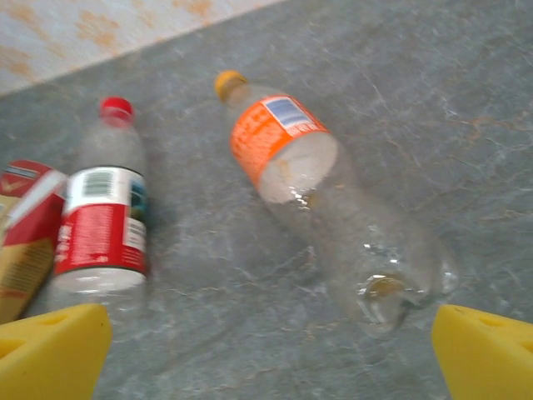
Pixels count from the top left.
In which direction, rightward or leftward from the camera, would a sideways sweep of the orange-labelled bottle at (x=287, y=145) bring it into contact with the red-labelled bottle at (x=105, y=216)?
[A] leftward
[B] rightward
A
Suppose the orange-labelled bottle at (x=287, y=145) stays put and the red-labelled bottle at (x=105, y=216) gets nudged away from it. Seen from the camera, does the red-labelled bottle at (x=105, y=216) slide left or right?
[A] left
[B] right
A
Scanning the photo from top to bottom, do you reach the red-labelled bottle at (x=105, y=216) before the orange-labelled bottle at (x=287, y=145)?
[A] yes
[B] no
B
